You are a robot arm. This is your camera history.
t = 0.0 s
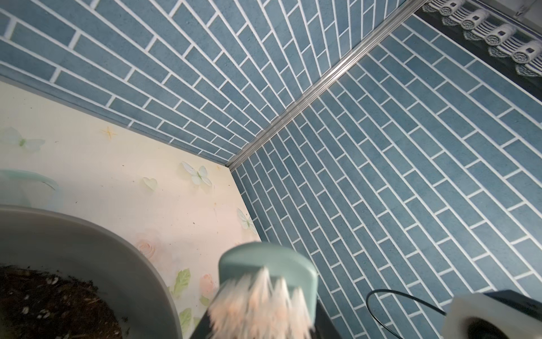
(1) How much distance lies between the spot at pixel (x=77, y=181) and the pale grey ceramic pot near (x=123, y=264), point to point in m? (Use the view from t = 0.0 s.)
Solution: 0.252
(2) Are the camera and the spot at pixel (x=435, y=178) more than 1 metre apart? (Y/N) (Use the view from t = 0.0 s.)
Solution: N
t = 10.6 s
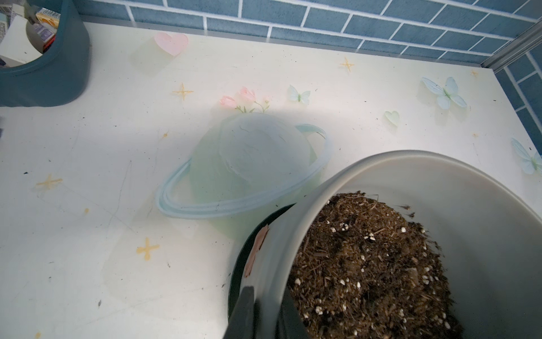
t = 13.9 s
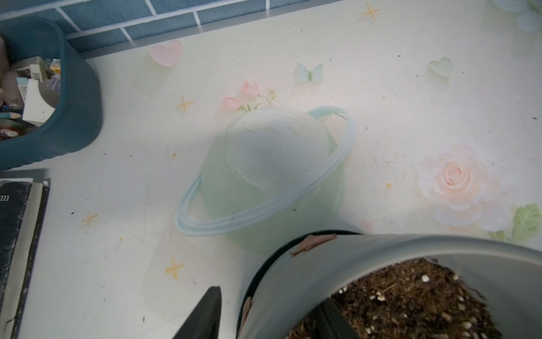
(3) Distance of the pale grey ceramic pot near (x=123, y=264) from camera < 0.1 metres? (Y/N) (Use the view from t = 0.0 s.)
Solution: N
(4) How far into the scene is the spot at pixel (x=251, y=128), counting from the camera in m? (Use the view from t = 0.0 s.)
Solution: 0.770
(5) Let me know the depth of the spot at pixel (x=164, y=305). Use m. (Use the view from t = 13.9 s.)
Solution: 0.232
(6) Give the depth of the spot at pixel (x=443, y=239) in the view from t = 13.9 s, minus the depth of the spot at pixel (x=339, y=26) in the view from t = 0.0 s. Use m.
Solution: -0.504
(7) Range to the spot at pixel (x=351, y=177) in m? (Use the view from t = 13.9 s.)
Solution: 0.256
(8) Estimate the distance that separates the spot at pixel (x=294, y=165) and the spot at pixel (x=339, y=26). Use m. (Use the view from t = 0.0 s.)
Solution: 0.434
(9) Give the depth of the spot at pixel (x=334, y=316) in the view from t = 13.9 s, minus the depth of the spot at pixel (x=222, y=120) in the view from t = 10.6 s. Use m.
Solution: -0.223
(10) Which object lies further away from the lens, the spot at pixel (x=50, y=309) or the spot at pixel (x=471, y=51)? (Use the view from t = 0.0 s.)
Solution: spot at pixel (x=471, y=51)
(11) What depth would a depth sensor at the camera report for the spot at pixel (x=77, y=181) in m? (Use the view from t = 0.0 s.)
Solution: 0.323
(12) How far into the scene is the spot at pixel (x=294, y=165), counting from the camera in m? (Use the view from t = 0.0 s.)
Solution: 0.744
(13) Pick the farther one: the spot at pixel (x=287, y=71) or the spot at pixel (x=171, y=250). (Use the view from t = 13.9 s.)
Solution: spot at pixel (x=287, y=71)
